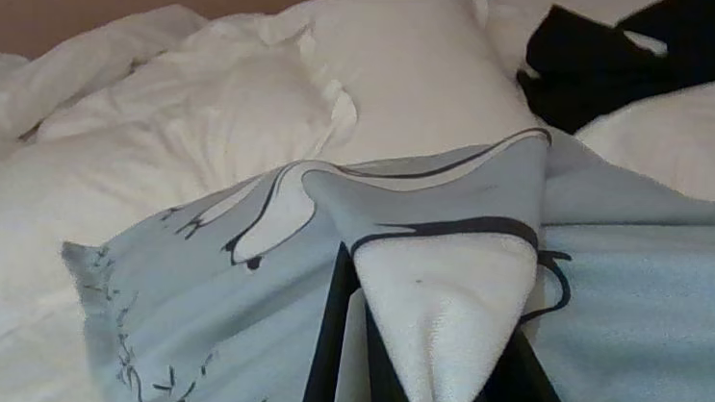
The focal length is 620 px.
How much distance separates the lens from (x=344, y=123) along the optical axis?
960 millimetres

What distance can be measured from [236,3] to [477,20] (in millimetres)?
1193

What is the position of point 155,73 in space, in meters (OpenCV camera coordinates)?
(-0.460, -0.286, 1.447)

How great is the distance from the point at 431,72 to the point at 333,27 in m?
0.272

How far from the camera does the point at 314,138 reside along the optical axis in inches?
38.34

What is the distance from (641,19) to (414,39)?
1.530 ft

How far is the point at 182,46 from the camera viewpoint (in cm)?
155.3

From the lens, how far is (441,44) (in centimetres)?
110.5

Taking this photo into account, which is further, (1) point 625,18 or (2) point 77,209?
(1) point 625,18

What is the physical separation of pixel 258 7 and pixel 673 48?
1.532 m

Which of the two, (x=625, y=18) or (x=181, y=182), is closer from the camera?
(x=181, y=182)

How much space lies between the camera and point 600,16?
129.7 centimetres

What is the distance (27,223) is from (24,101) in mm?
428

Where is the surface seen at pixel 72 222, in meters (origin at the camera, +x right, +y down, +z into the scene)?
(-0.450, 0.036, 0.982)

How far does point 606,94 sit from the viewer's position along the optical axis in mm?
1078

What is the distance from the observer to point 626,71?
44.05 inches

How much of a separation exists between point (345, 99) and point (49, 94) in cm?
73.5

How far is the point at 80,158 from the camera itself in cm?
106.5

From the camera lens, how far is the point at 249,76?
1126 mm

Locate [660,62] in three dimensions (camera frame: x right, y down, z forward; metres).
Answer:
(0.527, -0.239, 1.100)
